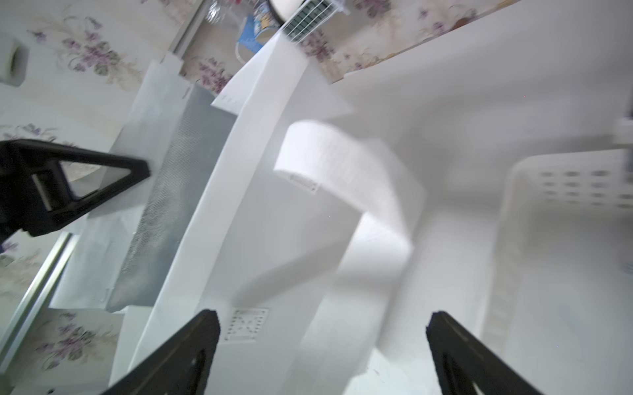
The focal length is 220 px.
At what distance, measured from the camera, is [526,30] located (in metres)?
0.339

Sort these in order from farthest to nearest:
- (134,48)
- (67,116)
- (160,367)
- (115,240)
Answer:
(134,48), (67,116), (115,240), (160,367)

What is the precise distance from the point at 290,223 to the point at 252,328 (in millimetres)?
82

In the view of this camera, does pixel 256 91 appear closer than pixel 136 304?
Yes

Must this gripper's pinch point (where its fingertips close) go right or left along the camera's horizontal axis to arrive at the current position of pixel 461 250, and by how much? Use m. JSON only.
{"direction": "right", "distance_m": 0.182}

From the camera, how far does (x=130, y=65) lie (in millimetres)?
522

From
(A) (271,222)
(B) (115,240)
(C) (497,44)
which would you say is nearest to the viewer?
(A) (271,222)

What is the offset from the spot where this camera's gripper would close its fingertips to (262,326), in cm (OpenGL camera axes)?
(-4.6, -4.8, -8.4)

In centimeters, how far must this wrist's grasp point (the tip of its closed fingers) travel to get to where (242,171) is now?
9.8

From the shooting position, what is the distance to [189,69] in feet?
1.951

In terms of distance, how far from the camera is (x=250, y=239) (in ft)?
0.514

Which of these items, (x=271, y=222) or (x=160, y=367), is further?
(x=271, y=222)

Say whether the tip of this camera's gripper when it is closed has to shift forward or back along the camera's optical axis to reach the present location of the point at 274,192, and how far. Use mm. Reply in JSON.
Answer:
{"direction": "forward", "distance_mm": 65}

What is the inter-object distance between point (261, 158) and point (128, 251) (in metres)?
0.190

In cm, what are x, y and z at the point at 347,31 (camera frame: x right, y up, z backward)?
(7.9, 41.3, -59.6)

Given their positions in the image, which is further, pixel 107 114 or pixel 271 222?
pixel 107 114

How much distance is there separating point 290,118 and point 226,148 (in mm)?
49

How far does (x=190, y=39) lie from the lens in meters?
0.560

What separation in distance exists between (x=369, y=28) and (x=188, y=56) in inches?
18.92

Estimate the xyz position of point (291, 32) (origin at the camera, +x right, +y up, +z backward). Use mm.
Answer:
(-53, 296, -428)

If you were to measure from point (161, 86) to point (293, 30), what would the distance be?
1.008 ft

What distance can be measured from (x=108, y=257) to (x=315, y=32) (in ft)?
2.243

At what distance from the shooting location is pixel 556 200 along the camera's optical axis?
20.9 cm

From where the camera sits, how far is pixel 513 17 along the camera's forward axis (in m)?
0.363

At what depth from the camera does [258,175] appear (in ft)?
0.498

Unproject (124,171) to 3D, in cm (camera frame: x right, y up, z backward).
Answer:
(-18.2, 2.2, -20.7)

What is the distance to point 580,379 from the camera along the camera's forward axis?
0.604ft
